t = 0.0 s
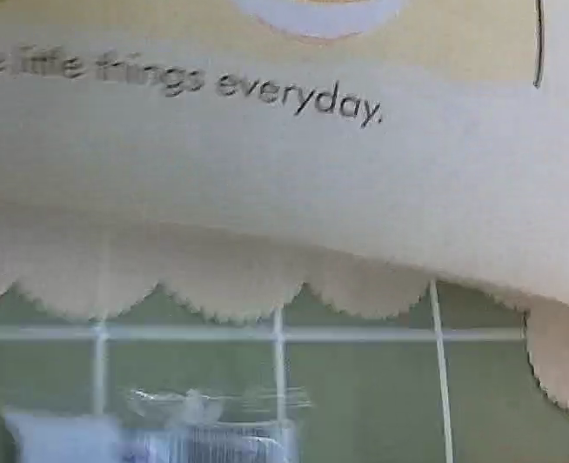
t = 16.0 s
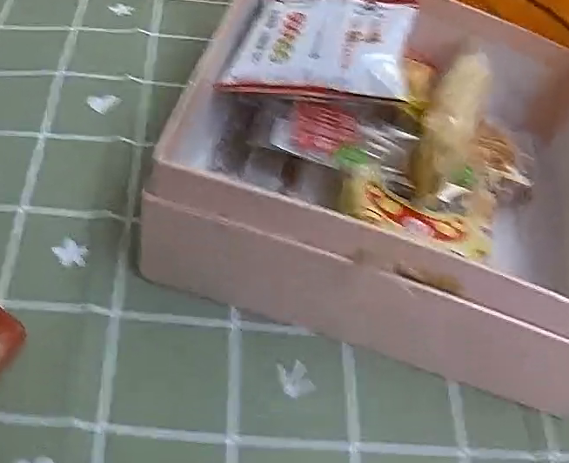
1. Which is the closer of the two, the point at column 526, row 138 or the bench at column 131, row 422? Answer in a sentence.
Between the point at column 526, row 138 and the bench at column 131, row 422, the lens is nearest to the bench at column 131, row 422.
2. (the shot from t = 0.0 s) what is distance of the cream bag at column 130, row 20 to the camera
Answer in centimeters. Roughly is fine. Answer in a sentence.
Looking through the camera, the cream bag at column 130, row 20 is about 13 centimeters away.
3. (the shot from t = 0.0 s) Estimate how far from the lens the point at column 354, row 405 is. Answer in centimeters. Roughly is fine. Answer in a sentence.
The point at column 354, row 405 has a depth from the camera of 17 centimeters.
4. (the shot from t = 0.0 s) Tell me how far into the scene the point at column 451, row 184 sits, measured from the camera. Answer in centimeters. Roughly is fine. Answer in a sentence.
The camera is separated from the point at column 451, row 184 by 15 centimeters.
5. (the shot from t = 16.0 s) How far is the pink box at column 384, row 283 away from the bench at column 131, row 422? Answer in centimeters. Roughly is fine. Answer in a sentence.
The Euclidean distance from the pink box at column 384, row 283 to the bench at column 131, row 422 measures 10 centimeters.
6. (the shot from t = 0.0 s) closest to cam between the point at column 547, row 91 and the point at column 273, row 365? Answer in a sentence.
Of the two, the point at column 547, row 91 and the point at column 273, row 365, the one nearest the camera is the point at column 547, row 91.
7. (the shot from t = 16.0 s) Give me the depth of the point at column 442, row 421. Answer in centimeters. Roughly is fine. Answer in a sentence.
The distance between the lens and the point at column 442, row 421 is 25 centimeters.
